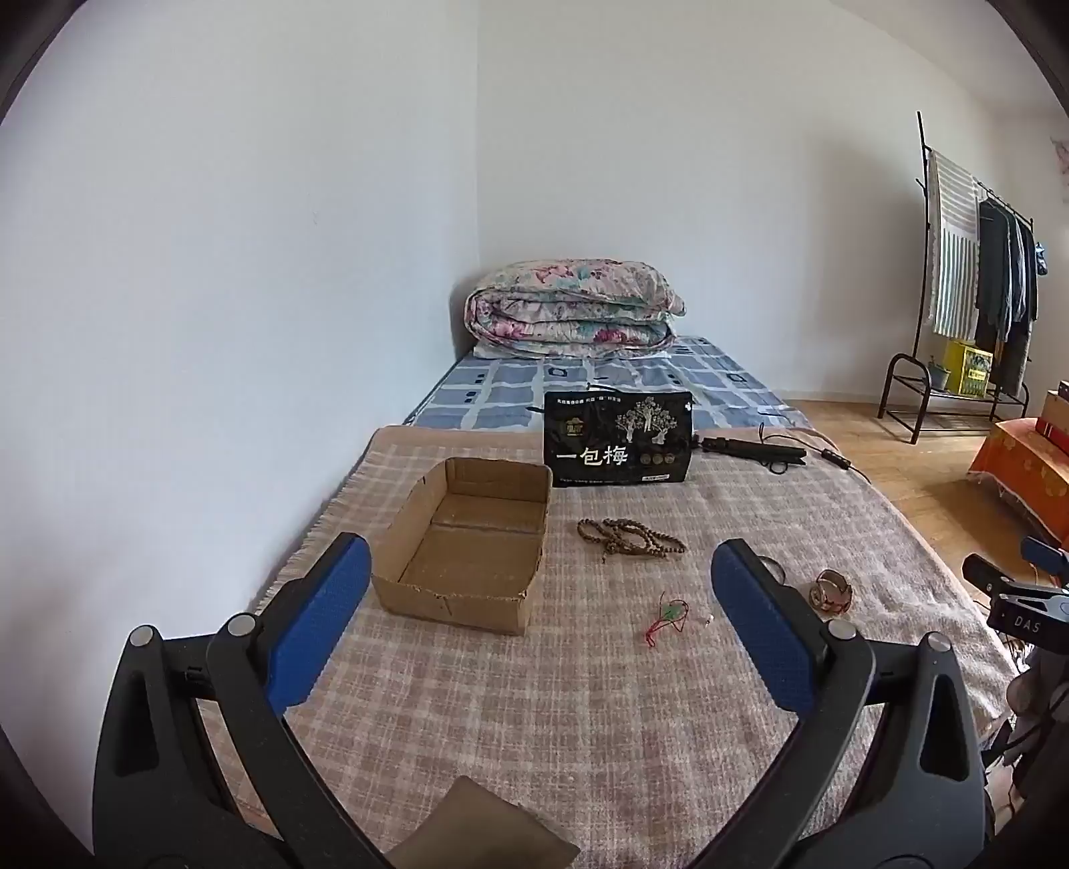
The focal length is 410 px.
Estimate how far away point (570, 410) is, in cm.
62.3
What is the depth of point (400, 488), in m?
0.640
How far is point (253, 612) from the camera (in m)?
0.387
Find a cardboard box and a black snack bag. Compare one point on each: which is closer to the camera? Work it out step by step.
Cardboard box: at (458, 556), depth ≈ 49.1 cm
Black snack bag: at (602, 438), depth ≈ 63.1 cm
Comparison: 49.1 < 63.1
Answer: cardboard box
